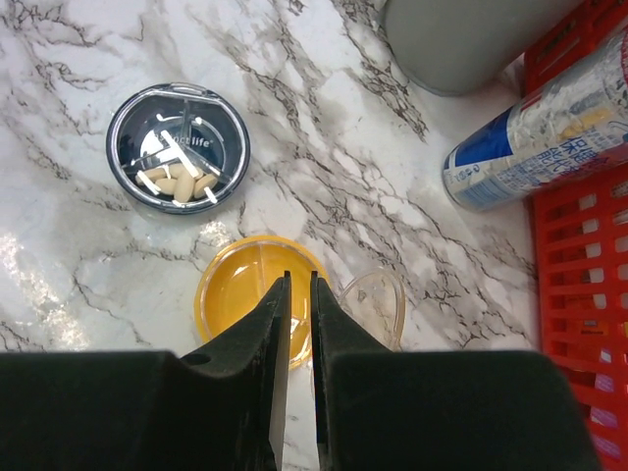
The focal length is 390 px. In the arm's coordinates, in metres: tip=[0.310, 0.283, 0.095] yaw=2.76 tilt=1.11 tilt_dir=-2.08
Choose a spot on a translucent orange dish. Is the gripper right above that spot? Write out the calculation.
Translucent orange dish: pixel (242, 272)
Spot straight below the gripper: (272, 301)
Gap right in the picture ≈ -0.018 m
Gap up in the picture ≈ 0.015 m
Picture right, in the arm's axes = (cos(yaw), sin(yaw)) = (cos(2.76), sin(2.76)) = (-0.928, 0.372)
Picture up, in the arm's axes = (-sin(yaw), cos(yaw)) = (-0.372, -0.928)
Move = gap right × picture right + gap up × picture up = -0.018 × (-0.928, 0.372) + 0.015 × (-0.372, -0.928) = (0.011, -0.021) m
Target = tip + move = (0.310, 0.283) + (0.011, -0.021) = (0.321, 0.262) m
Distance to move = √(0.011² + (-0.021)²) = 0.024 m
Lined up (within 0.02 m)? 0.024 ≥ 0.02, so no
